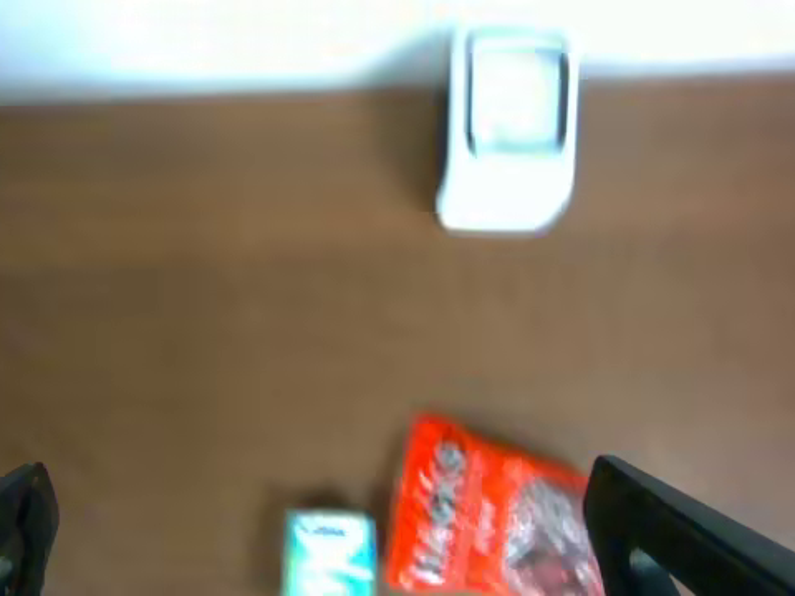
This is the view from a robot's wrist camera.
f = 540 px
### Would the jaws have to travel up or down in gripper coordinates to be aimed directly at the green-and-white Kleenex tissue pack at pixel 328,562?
In the tool frame, the vertical direction toward the green-and-white Kleenex tissue pack at pixel 328,562 is down.

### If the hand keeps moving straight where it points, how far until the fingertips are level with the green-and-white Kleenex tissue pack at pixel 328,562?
The green-and-white Kleenex tissue pack at pixel 328,562: 0.163 m.

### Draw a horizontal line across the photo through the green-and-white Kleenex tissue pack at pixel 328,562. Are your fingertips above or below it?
The fingertips appear above the green-and-white Kleenex tissue pack at pixel 328,562 in the photo.

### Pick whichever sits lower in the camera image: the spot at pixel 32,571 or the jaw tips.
In the camera image, the spot at pixel 32,571 appears lower than the jaw tips.

